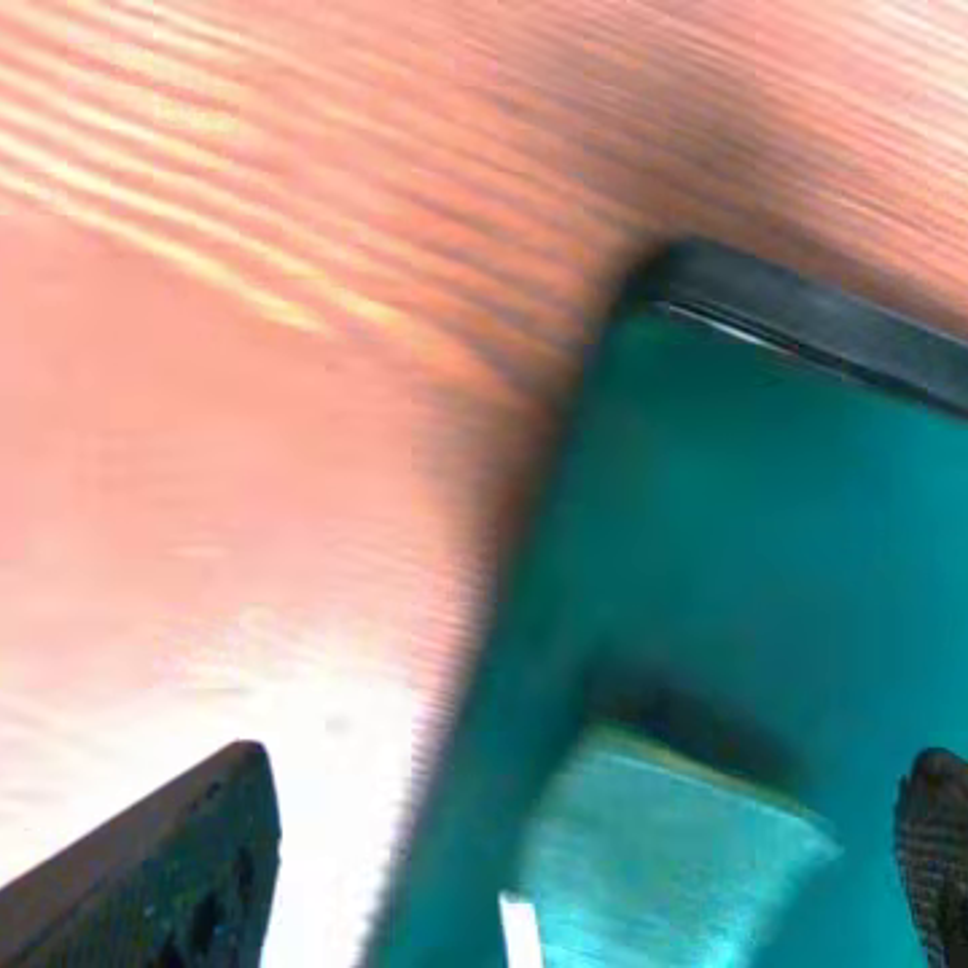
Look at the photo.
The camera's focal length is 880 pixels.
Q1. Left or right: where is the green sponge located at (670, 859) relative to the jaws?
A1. right

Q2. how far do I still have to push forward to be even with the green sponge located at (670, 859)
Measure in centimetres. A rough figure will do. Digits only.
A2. 8

